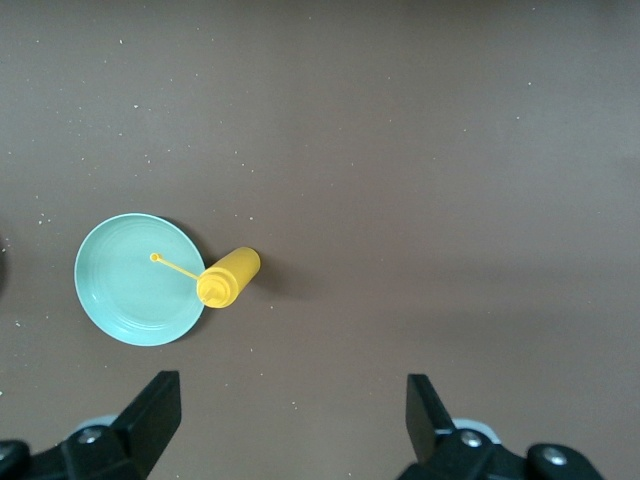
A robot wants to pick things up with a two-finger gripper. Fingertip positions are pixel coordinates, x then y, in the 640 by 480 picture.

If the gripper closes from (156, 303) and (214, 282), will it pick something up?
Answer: No

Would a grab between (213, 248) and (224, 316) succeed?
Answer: Yes

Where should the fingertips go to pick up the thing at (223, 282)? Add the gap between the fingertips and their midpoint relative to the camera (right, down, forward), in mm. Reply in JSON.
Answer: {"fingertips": [[201, 258], [242, 304]], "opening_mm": 72, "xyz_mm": [-118, 47, 453]}

